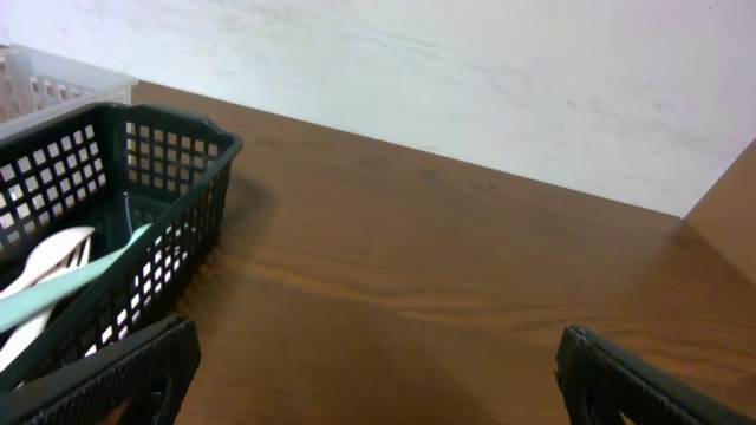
Query: if the hand moves 100mm straight ahead, does it still fall short of the black container at column 119, row 167
Write 1 for yes and 0 for no.
Result: 1
Query: if the hand moves 170mm straight ahead, does it still fall short of the white basket at column 51, row 83
Write 1 for yes and 0 for no.
Result: 1
Query: Would lining up on the white basket at column 51, row 83 mean heading right? Write 1 for yes and 0 for no.
Result: 0
Query: Should the TCP slide left or right to align with the black container at column 119, row 167?
Result: Aligning the TCP with the black container at column 119, row 167 requires a shift to the left.
Query: Gripper vs the white basket at column 51, row 83 in the camera picture: move up or move down to point straight at it?
Result: To point straight at the white basket at column 51, row 83, the robot's hand shifts in its camera picture up.
